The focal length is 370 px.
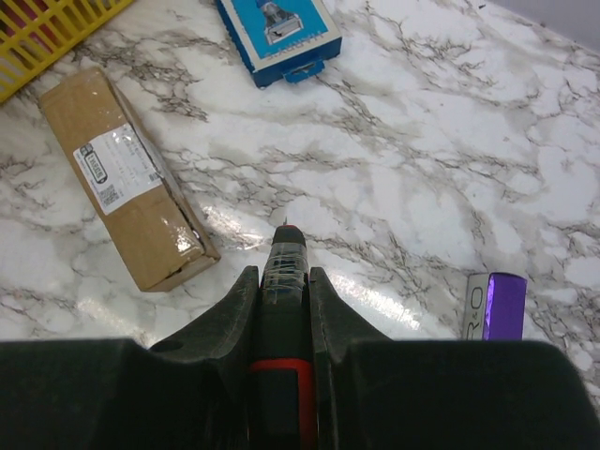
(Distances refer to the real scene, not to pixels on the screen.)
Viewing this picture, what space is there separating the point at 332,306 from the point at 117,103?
374 mm

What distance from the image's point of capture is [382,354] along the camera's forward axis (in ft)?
0.109

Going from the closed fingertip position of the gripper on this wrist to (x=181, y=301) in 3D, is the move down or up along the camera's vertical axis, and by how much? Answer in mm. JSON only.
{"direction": "down", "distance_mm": 64}

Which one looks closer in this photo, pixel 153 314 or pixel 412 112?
pixel 153 314

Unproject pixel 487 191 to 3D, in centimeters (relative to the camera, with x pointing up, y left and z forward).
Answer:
(4.2, -22.2, 44.1)

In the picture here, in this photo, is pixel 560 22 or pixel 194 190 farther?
pixel 560 22

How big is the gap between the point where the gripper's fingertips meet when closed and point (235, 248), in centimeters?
28.6

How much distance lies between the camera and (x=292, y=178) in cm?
44.2

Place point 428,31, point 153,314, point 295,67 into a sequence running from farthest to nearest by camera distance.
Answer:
point 428,31, point 295,67, point 153,314

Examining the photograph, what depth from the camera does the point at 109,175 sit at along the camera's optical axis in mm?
360

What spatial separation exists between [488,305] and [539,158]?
0.685ft

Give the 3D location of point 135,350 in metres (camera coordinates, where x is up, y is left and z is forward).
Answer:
(-0.011, 0.015, 0.034)

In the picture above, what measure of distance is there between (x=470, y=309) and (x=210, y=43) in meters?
0.452

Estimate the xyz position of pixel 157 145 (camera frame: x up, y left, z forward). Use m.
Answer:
(0.099, 0.176, 0.447)

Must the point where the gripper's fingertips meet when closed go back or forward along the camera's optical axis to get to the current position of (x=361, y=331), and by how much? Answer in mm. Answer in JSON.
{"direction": "back", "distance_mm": 68}

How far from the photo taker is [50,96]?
376 mm

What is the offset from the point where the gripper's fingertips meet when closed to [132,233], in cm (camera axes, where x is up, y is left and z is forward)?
(1.3, 15.8, 20.4)

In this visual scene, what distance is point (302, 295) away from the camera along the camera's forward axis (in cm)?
11.1

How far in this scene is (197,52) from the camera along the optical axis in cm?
47.0

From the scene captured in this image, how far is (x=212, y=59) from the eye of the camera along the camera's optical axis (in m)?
0.468

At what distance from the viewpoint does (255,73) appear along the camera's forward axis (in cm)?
43.3

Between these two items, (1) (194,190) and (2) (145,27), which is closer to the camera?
(1) (194,190)

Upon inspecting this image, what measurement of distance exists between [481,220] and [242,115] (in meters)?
0.315

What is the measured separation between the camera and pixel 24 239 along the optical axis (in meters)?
0.426

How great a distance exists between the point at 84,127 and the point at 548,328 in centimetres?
54.7

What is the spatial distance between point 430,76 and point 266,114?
0.707 feet

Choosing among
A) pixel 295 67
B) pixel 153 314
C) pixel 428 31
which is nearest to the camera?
pixel 153 314
